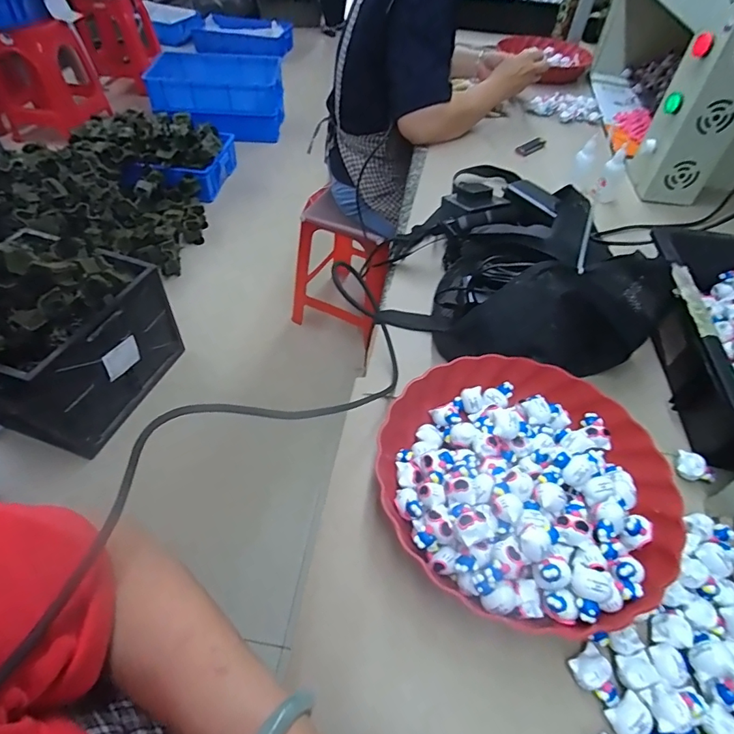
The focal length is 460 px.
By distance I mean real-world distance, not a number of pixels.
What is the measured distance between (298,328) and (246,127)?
1.593 metres

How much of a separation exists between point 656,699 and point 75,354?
1213 mm

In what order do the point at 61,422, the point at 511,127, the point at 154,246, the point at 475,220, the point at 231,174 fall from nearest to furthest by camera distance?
the point at 475,220 < the point at 511,127 < the point at 61,422 < the point at 154,246 < the point at 231,174

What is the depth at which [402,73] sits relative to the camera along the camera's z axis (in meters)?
0.898

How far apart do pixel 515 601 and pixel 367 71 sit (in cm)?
100.2

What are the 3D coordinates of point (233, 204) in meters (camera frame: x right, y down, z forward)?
(-0.624, -0.762, 2.141)

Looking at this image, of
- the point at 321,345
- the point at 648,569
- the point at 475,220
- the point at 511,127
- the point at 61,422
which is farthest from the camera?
the point at 321,345

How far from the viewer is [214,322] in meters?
1.630

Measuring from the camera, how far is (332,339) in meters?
1.529

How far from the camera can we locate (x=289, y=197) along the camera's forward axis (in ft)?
6.471

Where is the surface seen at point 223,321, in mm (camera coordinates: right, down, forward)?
(-511, -164, 1632)

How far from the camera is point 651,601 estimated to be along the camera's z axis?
318 millimetres

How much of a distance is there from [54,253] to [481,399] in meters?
1.146

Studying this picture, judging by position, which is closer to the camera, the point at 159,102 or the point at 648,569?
the point at 648,569

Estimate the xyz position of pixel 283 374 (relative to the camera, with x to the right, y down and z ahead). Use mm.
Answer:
(-281, 25, 1534)

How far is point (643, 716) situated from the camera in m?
0.295

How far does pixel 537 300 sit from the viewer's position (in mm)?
458

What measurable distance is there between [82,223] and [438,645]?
1.895 meters

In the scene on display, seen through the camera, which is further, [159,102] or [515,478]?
[159,102]

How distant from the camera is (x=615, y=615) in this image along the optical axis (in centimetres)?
32.2

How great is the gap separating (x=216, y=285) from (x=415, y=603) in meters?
1.546

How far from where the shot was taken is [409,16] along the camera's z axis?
0.823 metres

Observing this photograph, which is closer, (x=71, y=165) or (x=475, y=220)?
(x=475, y=220)
